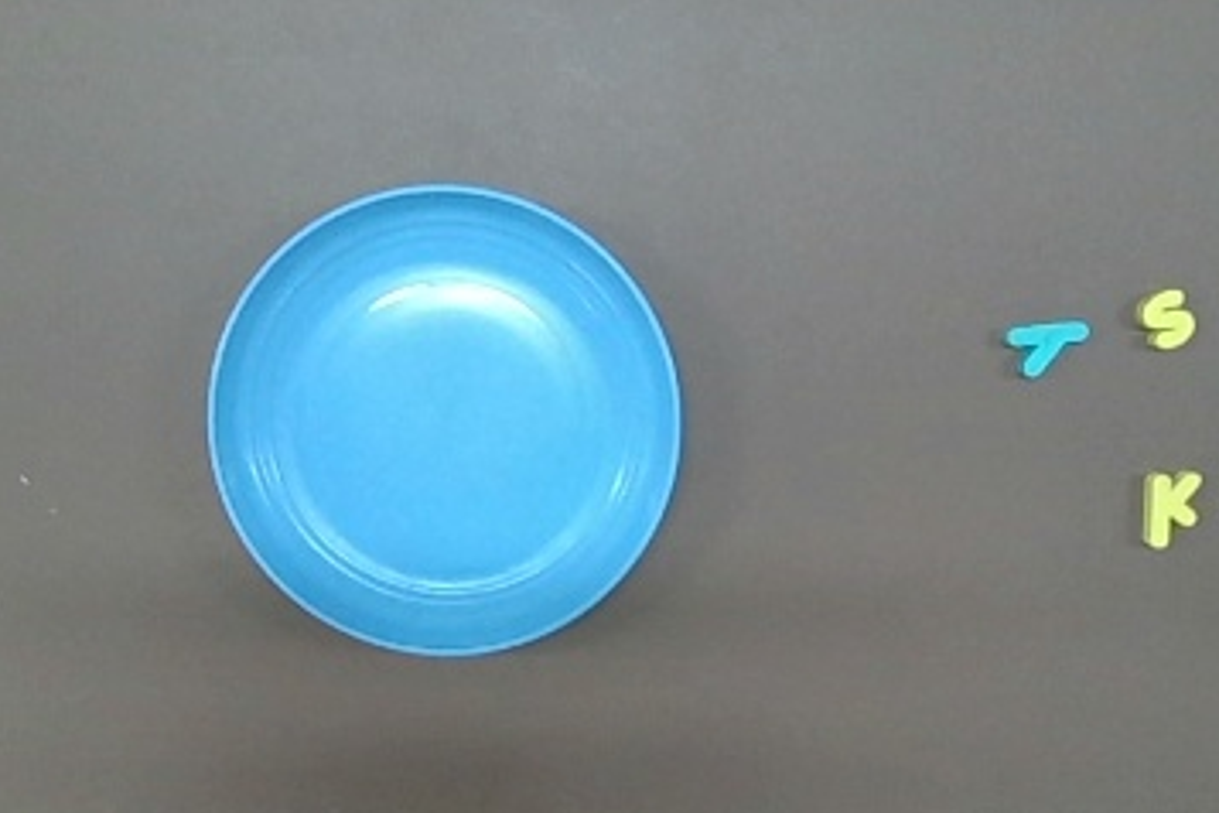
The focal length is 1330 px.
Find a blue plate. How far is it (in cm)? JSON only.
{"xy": [445, 415], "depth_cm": 56.9}
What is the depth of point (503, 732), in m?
0.601
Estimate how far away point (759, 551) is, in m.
0.588
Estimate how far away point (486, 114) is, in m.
0.555
